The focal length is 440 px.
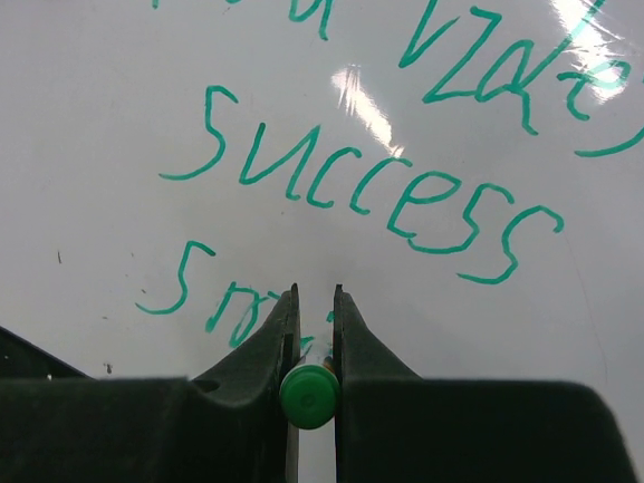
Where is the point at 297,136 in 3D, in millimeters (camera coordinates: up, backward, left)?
(44, -185, 10)

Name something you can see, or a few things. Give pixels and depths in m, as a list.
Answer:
- marker (310, 396): 0.073 m

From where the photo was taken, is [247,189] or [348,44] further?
[247,189]

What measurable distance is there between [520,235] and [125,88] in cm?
18.2

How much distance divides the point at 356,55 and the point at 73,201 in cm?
15.1

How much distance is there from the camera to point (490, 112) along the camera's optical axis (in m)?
0.167

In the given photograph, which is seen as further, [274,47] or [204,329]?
[204,329]

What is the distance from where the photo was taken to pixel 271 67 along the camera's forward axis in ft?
0.594

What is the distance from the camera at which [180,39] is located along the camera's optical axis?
0.187m

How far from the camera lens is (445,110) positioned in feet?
0.559

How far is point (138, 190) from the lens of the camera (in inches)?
8.15

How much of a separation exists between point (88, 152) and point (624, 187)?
0.231m

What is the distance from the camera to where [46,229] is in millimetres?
223

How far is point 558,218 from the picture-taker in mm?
170

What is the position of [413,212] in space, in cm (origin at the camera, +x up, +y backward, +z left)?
(1.2, -18.2, -3.8)

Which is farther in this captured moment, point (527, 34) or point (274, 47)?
point (274, 47)

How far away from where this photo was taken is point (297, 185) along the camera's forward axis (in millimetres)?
190

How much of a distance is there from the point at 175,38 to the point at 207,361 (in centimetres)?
15.0
